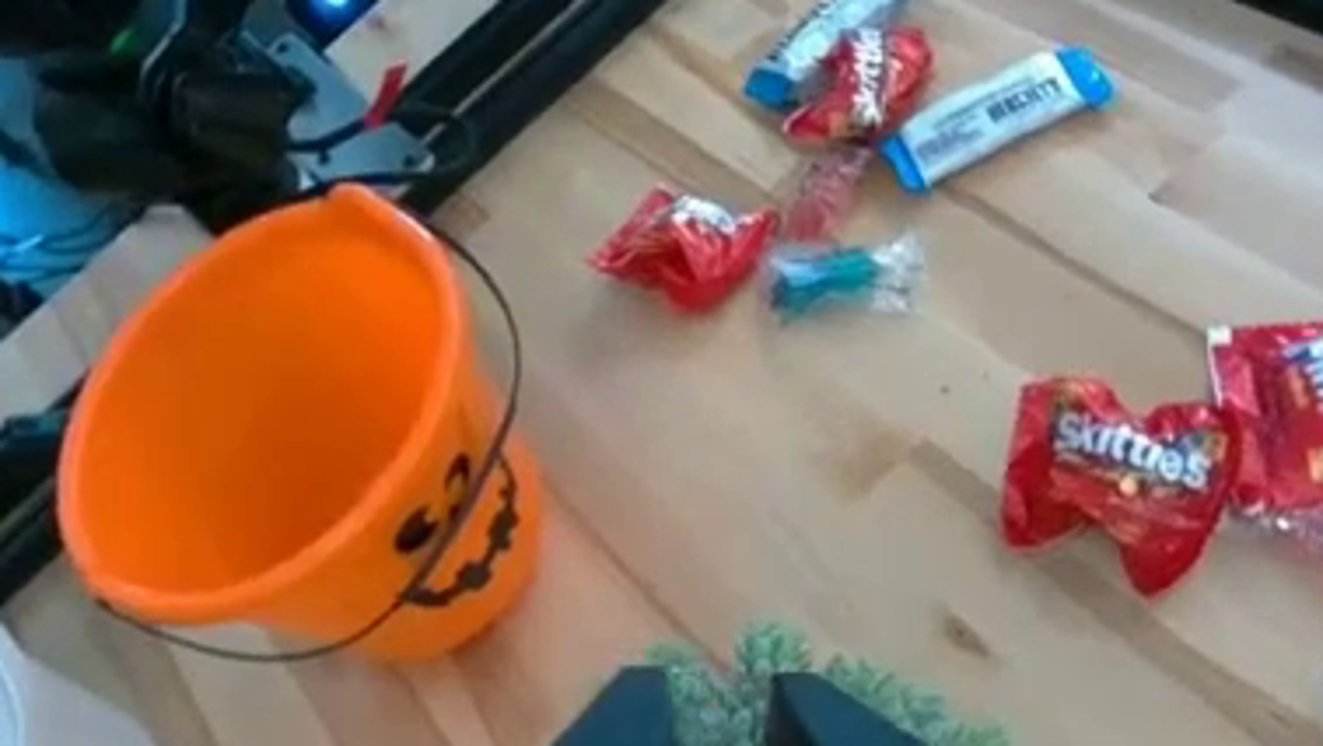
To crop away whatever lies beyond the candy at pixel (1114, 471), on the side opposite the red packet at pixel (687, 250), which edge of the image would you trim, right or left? right
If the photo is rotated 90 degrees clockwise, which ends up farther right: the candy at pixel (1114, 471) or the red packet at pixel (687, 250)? the red packet
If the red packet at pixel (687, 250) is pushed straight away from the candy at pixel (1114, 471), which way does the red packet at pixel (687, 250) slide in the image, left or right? left
